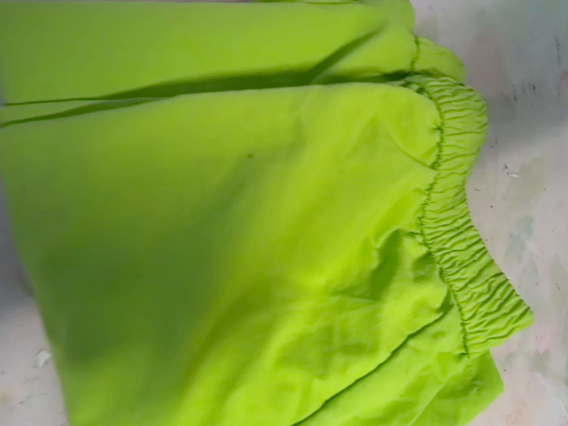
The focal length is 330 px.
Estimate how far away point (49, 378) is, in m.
0.180
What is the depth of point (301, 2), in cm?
20.0
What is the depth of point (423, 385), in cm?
21.2
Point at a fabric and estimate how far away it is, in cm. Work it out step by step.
Location: (228, 239)
Edge pixels: (32, 283), (464, 187)
Size in the image = √((464 − 32)² + (283 − 187)²) = 443 px
True size ≈ 25.5 cm
Distance from the camera = focal length × true size / size in the image = 330 × 25.5 / 443 = 19.0 cm
